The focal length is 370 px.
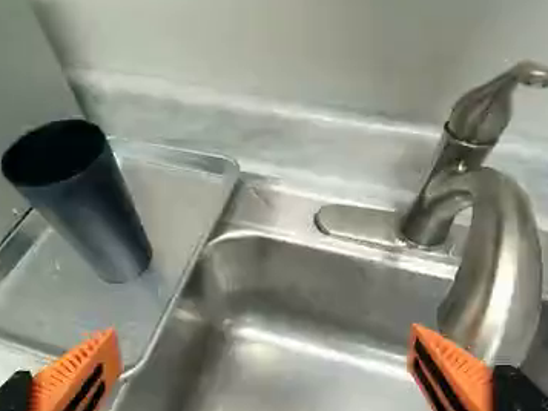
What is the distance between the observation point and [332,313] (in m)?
0.536

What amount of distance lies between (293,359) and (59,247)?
14.79 inches

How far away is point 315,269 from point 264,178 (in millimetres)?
151

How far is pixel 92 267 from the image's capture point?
1.312 ft

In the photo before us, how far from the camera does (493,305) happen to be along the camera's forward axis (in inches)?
7.82

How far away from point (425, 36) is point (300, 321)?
407mm

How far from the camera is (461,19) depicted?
0.393 meters

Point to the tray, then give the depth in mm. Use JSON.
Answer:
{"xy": [201, 160], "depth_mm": 538}

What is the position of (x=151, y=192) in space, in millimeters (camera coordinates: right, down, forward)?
(-175, -17, 522)

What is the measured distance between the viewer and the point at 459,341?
203mm

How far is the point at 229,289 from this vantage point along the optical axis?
0.524 metres

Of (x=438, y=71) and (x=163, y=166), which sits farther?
(x=163, y=166)

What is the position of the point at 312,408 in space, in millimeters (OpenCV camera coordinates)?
(58, 304, 518)

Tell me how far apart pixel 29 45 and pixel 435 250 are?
0.525 meters

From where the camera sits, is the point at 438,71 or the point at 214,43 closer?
the point at 438,71

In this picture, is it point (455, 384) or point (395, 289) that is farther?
point (395, 289)

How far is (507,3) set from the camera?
0.374m

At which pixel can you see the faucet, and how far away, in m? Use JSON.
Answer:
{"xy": [498, 259], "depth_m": 0.206}

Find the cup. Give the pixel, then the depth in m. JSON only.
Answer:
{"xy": [82, 198], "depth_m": 0.312}

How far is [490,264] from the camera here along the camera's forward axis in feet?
0.677
